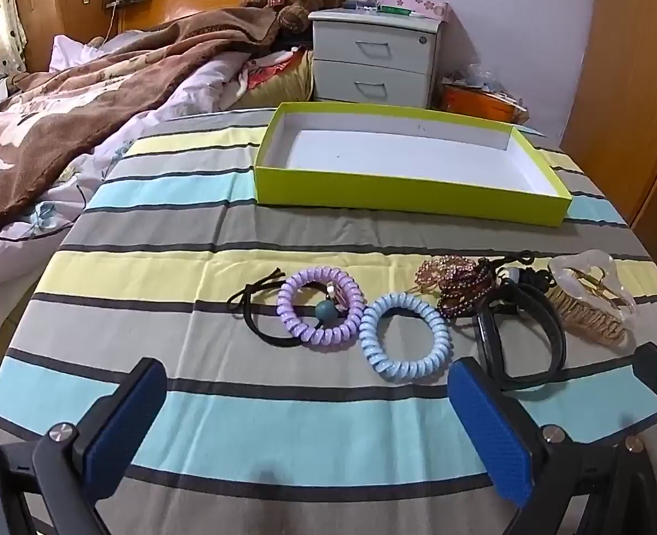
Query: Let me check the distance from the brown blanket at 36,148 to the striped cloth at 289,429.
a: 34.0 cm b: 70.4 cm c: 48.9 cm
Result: b
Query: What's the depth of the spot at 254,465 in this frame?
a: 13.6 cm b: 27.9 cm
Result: a
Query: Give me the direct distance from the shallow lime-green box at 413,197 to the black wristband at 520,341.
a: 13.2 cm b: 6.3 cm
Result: a
